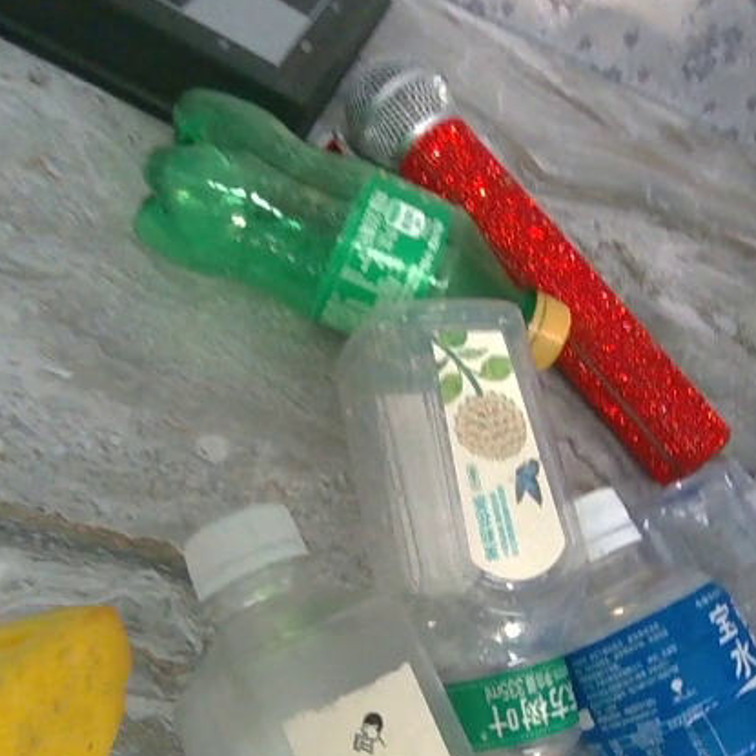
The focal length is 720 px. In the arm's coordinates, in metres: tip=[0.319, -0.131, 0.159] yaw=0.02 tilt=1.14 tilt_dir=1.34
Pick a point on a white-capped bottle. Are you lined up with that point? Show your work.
White-capped bottle: at (319, 684)
Going straight down, the gripper lands at: (301, 739)
Offset right in the image ≈ 0.003 m
Offset up in the image ≈ 0.011 m
Image right, in the arm's axes = (cos(yaw), sin(yaw)) = (cos(0.02), sin(0.02)) = (1.000, 0.020)
Image up, in the arm's axes = (-sin(yaw), cos(yaw)) = (-0.020, 1.000)
Move = offset right · image right + offset up · image up = 0.003 · (1.000, 0.020) + 0.011 · (-0.020, 1.000) = (0.003, 0.011) m
New position = tip + move = (0.319, -0.131) + (0.003, 0.011) = (0.322, -0.120) m
Length of the move = √(0.003² + 0.011²) = 0.011 m
Lined up (within 0.02 m)? 0.011 < 0.02, so yes
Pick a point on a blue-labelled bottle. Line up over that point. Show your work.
Blue-labelled bottle: at (682, 667)
Going straight down, the gripper lands at: (301, 739)
Offset right in the image ≈ 0.108 m
Offset up in the image ≈ 0.026 m
Image right, in the arm's axes = (cos(yaw), sin(yaw)) = (cos(0.02), sin(0.02)) = (1.000, 0.020)
Image up, in the arm's axes = (-sin(yaw), cos(yaw)) = (-0.020, 1.000)
Move = offset right · image right + offset up · image up = 0.108 · (1.000, 0.020) + 0.026 · (-0.020, 1.000) = (0.107, 0.028) m
New position = tip + move = (0.319, -0.131) + (0.107, 0.028) = (0.426, -0.103) m
Length of the move = √(0.107² + 0.028²) = 0.111 m
Lined up before moving (within 0.02 m)? 0.111 ≥ 0.02, so no
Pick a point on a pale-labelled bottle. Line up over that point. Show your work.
Pale-labelled bottle: at (463, 465)
Going straight down, the gripper lands at: (301, 739)
Offset right in the image ≈ 0.036 m
Offset up in the image ≈ 0.073 m
Image right, in the arm's axes = (cos(yaw), sin(yaw)) = (cos(0.02), sin(0.02)) = (1.000, 0.020)
Image up, in the arm's axes = (-sin(yaw), cos(yaw)) = (-0.020, 1.000)
Move = offset right · image right + offset up · image up = 0.036 · (1.000, 0.020) + 0.073 · (-0.020, 1.000) = (0.035, 0.074) m
New position = tip + move = (0.319, -0.131) + (0.035, 0.074) = (0.354, -0.057) m
Length of the move = √(0.035² + 0.074²) = 0.082 m
Lined up before moving (within 0.02 m)? 0.082 ≥ 0.02, so no
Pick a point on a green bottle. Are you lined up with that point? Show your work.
Green bottle: at (290, 230)
Going straight down, the gripper lands at: (301, 739)
Offset right in the image ≈ -0.024 m
Offset up in the image ≈ 0.151 m
Image right, in the arm's axes = (cos(yaw), sin(yaw)) = (cos(0.02), sin(0.02)) = (1.000, 0.020)
Image up, in the arm's axes = (-sin(yaw), cos(yaw)) = (-0.020, 1.000)
Move = offset right · image right + offset up · image up = -0.024 · (1.000, 0.020) + 0.151 · (-0.020, 1.000) = (-0.027, 0.151) m
New position = tip + move = (0.319, -0.131) + (-0.027, 0.151) = (0.292, 0.020) m
Length of the move = √((-0.027)² + 0.151²) = 0.153 m
Lined up (within 0.02 m)? 0.153 ≥ 0.02, so no
